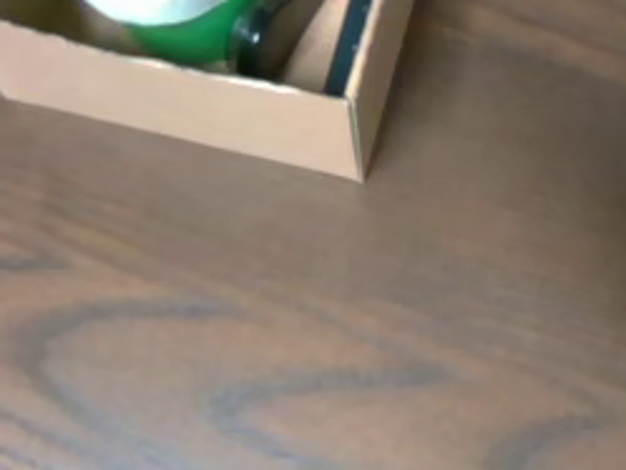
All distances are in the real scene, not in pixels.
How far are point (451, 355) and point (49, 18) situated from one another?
0.279 metres

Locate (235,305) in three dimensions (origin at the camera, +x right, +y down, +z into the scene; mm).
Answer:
(-35, 34, 416)

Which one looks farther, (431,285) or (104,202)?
(104,202)

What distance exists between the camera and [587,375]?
1.272 ft

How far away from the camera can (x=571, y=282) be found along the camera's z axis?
1.316 feet

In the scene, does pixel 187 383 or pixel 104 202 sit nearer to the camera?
pixel 187 383

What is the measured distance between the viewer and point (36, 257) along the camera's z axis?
1.424ft

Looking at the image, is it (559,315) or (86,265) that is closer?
(559,315)

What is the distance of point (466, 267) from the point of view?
0.409 meters

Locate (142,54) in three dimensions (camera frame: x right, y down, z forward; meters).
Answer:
(-0.086, -0.095, 0.451)

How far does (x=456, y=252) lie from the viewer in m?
0.412

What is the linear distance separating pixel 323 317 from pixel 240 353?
43 mm

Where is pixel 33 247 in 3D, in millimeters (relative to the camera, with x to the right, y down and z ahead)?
(-133, 6, 435)

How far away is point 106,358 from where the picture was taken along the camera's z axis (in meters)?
0.416

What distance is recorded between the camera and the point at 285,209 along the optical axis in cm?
42.7

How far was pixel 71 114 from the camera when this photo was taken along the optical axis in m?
0.453

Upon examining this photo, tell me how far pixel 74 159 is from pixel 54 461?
149 millimetres

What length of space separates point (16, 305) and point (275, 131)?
0.154m

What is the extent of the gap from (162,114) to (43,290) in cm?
10.4

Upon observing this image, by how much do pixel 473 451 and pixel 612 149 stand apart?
17.5 centimetres

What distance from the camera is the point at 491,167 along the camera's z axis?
0.423 metres
